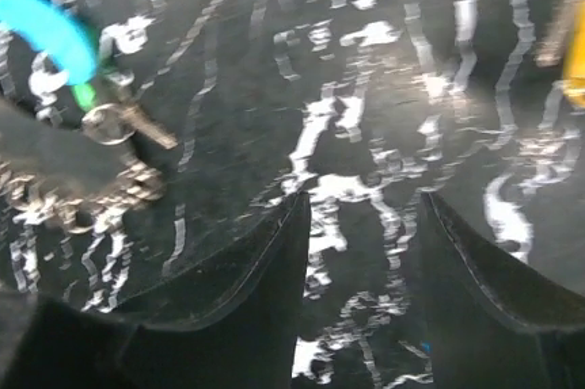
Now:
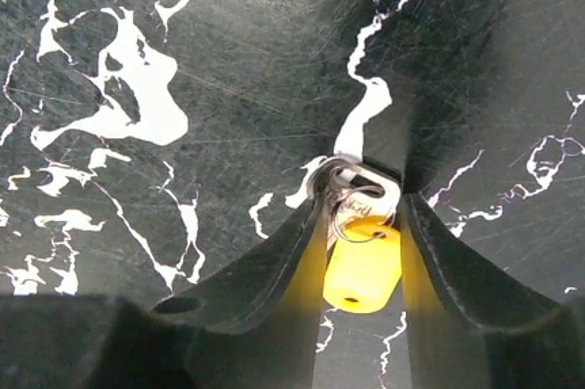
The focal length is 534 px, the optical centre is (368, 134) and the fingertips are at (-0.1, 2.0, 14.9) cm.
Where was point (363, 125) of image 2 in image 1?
out of view
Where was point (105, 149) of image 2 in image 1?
out of view
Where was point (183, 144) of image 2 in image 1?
out of view
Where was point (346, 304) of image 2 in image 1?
out of view
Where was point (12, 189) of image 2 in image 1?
[334, 7]
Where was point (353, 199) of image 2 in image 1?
out of view
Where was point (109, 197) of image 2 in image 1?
[405, 1]
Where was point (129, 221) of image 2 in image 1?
[419, 26]
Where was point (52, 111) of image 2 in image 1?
out of view
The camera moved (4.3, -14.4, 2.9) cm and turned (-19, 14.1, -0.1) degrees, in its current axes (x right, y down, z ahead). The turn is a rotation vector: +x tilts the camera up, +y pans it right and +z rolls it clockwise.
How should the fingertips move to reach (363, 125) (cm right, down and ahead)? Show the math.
Same point in image 1: out of view, so can't triangulate
Estimated depth ≈ 13.5 cm
Right of the camera = (x - centre x) * depth / focal length = (363 - 368) * 13.5 / 534 = -0.1 cm
Down from the camera = (y - centre y) * depth / focal length = (125 - 134) * 13.5 / 534 = -0.2 cm
From the fingertips = (right, down, depth) - fingertips = (-0.1, -0.2, 13.5) - (-0.1, 2.0, 14.9) = (0.0, -2.2, -1.4) cm
Would closing now pinch that exact spot? no
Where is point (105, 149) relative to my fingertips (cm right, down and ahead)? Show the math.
Same point in image 1: out of view, so can't triangulate
Estimated depth ≈ 14.9 cm
Right of the camera = (x - centre x) * depth / focal length = (105 - 368) * 14.9 / 534 = -7.3 cm
Down from the camera = (y - centre y) * depth / focal length = (149 - 134) * 14.9 / 534 = 0.4 cm
From the fingertips = (right, down, depth) - fingertips = (-7.3, 0.4, 14.9) - (-0.1, 2.0, 14.9) = (-7.2, -1.6, 0.0) cm
Would closing now pinch that exact spot? no
